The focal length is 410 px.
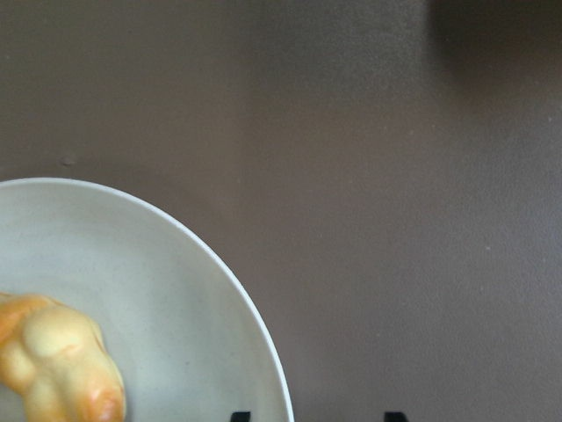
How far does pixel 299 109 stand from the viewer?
174mm

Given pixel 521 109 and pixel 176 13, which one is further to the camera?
pixel 176 13

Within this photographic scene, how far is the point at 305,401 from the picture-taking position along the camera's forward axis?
163 mm

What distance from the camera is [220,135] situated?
0.581ft

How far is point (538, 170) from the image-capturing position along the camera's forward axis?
0.524 feet

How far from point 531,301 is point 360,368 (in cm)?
7.1

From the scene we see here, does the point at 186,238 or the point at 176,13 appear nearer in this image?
the point at 186,238

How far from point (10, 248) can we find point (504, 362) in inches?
8.27

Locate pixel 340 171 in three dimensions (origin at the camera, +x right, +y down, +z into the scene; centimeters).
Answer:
(2.4, -1.6, 16.9)

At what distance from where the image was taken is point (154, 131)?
0.594ft

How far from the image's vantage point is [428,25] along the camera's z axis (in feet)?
0.56

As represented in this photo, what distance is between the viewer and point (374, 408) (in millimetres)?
160

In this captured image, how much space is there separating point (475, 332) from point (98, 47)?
204 millimetres

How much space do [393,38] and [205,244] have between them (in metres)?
0.12

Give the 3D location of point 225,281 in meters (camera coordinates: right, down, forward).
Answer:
(-0.022, 0.028, 0.155)

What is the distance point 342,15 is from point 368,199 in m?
0.08

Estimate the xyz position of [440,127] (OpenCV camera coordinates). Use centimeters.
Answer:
(6.5, -3.4, 16.6)

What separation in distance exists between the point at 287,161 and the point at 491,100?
8.6cm

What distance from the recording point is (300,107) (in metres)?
0.17

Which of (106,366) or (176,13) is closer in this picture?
(106,366)

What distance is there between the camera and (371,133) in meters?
0.17
